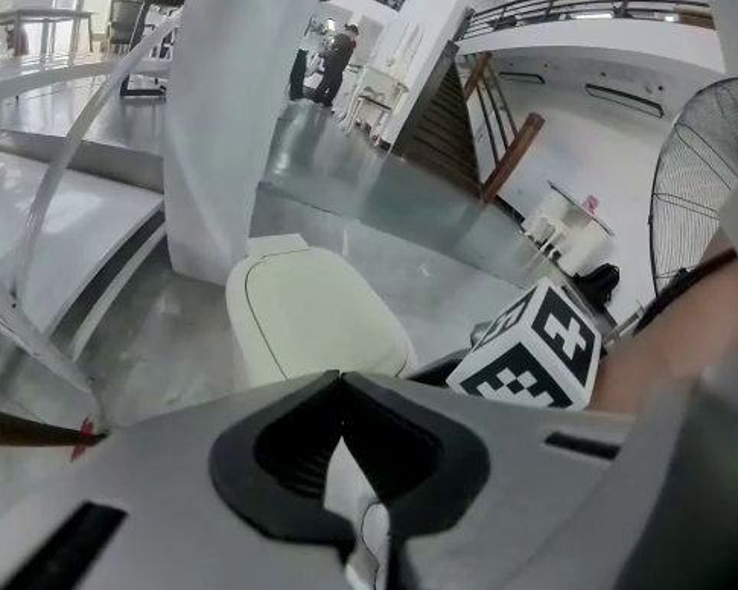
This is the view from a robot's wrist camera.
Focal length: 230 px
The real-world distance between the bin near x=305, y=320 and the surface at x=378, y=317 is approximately 0.109 meters.
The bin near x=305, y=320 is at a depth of 0.291 meters.
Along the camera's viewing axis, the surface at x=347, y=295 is 0.346 meters out.
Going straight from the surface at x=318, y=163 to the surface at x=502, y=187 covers 4.374 meters.
